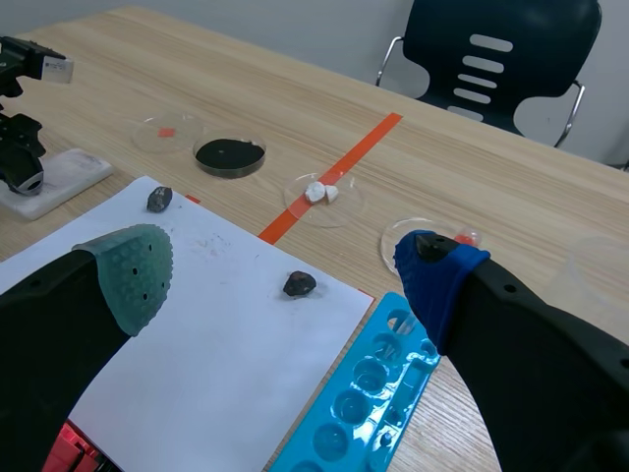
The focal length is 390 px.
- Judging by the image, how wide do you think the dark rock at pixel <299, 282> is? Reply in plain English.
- Maybe 1.0 inches.
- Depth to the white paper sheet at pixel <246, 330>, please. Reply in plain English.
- That's 12.3 inches.
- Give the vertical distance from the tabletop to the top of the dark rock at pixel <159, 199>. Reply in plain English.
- Its top is 0.8 inches up.
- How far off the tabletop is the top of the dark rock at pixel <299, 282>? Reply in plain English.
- It reaches 0.7 inches.
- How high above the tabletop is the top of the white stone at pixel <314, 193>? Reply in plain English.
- Its top is 0.6 inches up.
